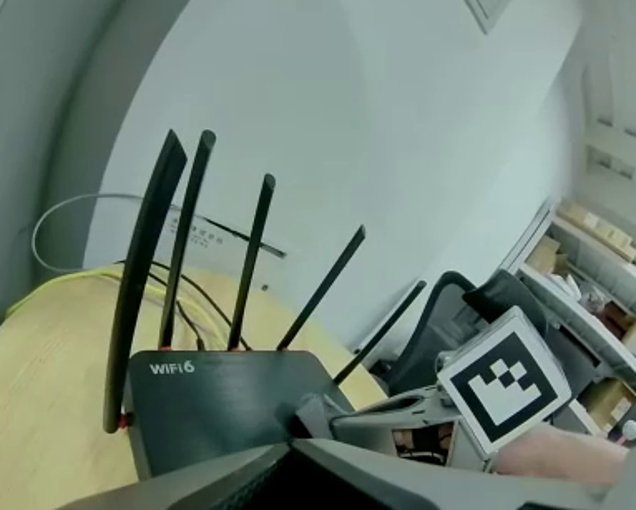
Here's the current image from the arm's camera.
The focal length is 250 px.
**Question:** depth of the router located at column 218, row 399
A rough figure will do.
**Answer:** 181 millimetres

**Question:** depth of the surface at column 326, row 364
A rough figure will do.
**Answer:** 424 millimetres

**Question:** depth of the surface at column 412, row 367
A rough figure will do.
**Answer:** 791 millimetres

**Question:** depth of the surface at column 206, row 407
A rough figure will do.
**Answer:** 167 millimetres

